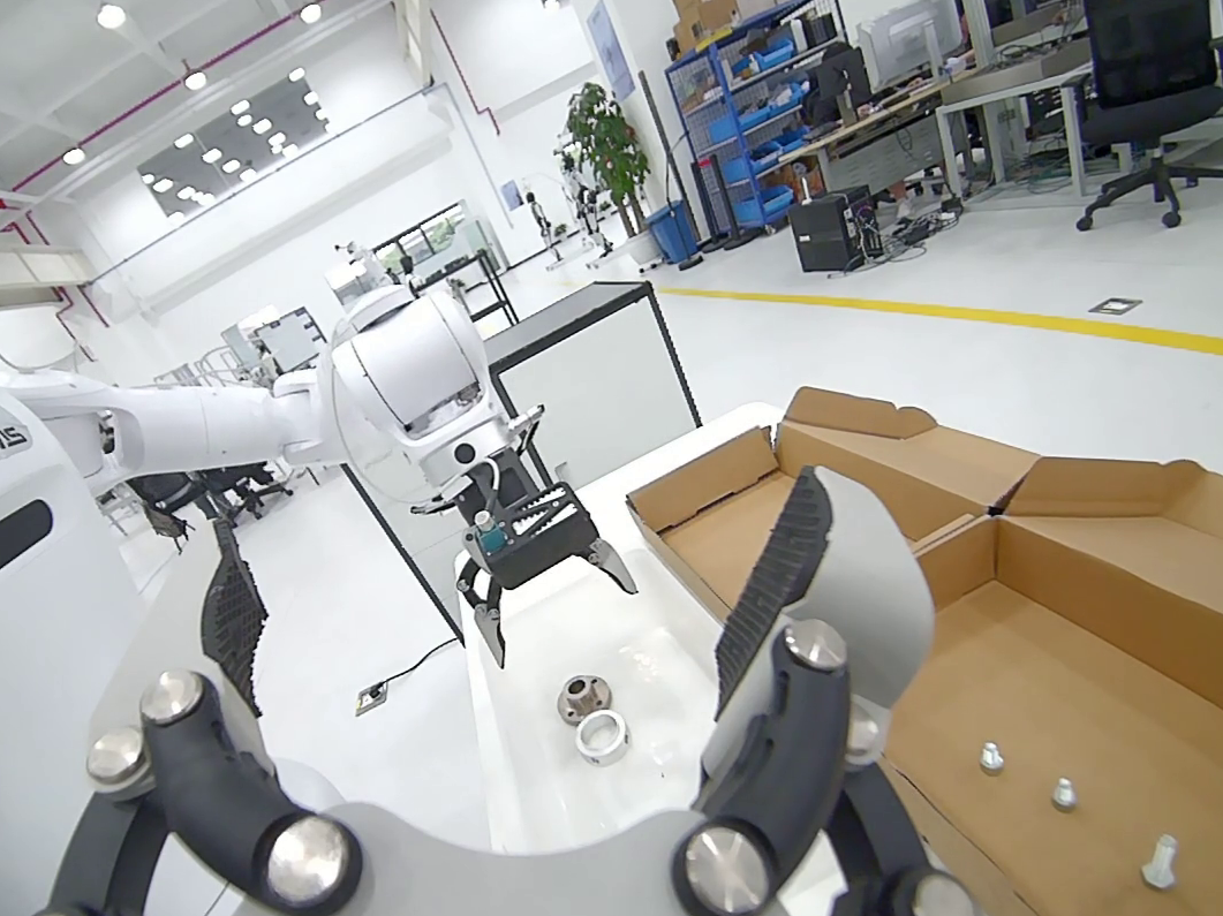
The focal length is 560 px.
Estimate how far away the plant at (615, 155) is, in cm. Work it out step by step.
Actual span ≈ 48.9 cm
Opposite edges: (590, 172), (638, 142)
Span in the image = √((638 - 590)² + (172 - 142)²) = 57 px
Depth = focal length × actual span / span in the image = 560 × 48.9 / 57 = 480.4 cm
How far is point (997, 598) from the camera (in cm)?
44.5
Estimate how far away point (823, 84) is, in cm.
348.7
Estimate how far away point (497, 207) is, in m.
6.432
